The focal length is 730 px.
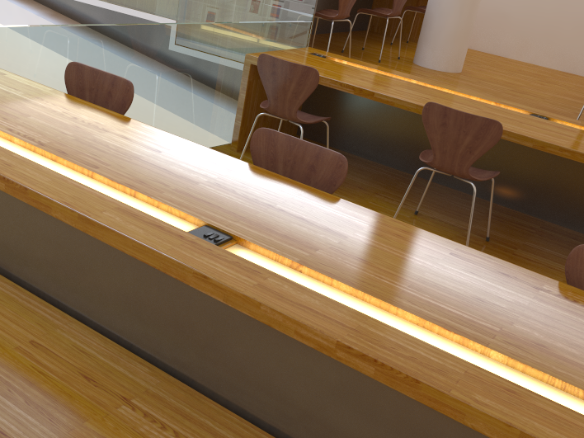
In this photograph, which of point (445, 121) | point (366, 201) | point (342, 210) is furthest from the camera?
point (366, 201)

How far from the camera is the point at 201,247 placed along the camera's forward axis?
1823 millimetres

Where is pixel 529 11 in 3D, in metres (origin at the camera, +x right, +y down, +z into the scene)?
(2.43, -2.13, 7.68)

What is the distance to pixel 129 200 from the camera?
6.76ft

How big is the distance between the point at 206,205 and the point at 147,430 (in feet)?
2.25

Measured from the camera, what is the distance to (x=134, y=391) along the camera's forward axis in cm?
175

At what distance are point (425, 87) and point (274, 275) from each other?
111 inches

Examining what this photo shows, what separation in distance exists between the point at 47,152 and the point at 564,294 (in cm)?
155

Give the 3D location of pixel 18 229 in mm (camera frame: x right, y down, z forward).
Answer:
(-781, 31, 2044)

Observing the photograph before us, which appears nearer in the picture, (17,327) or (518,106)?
(17,327)

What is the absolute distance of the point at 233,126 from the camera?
15.1 feet

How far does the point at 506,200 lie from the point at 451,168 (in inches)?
41.2

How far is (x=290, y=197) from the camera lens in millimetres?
2257

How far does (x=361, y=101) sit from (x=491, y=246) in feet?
4.69

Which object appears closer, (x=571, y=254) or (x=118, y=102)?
(x=571, y=254)

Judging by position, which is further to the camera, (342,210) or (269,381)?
(342,210)

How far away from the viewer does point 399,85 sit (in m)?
4.24

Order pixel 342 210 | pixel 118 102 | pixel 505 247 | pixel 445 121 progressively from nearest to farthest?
pixel 342 210, pixel 118 102, pixel 445 121, pixel 505 247

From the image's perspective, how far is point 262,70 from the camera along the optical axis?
3959mm

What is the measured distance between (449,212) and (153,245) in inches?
108

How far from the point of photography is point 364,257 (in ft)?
6.39

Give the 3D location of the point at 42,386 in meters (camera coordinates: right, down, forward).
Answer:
(-0.59, 0.40, 1.69)

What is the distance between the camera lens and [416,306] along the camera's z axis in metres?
1.75
